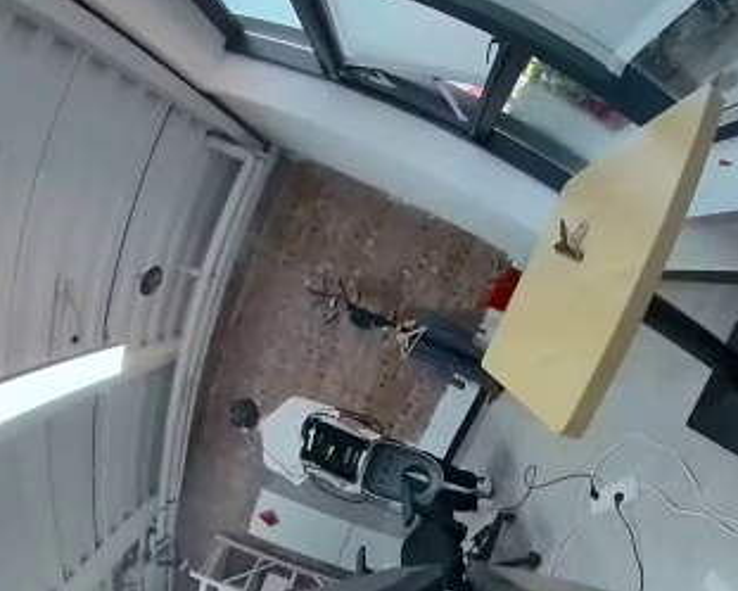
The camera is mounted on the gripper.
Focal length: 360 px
### What's the camera's distance to point [435, 338]? In meters, please.
3.00 m

### Which sits further from the lens, point [174, 221] or point [264, 478]?
Point [264, 478]

### distance from camera to point [342, 195]? In meters, please.
3.39 m

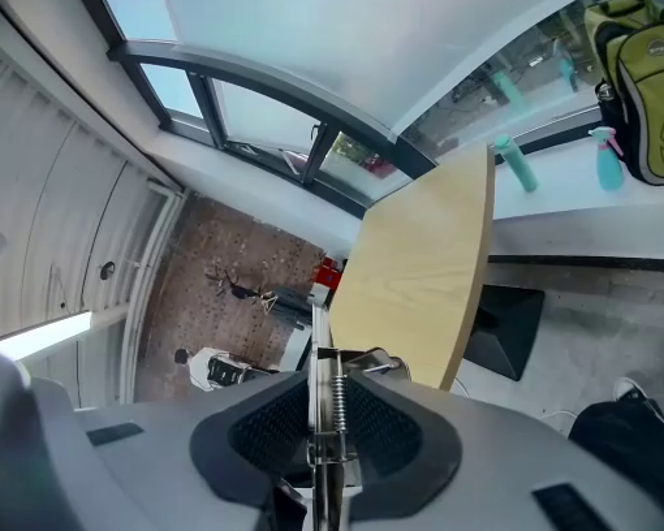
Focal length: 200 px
### What's the camera's distance to point [180, 272]? In meters, please.
2.54 m

### Which sits further from the lens, point [279, 299] or point [447, 363]?
Point [279, 299]

### distance from camera to point [431, 250]? In meters, please.
0.43 m

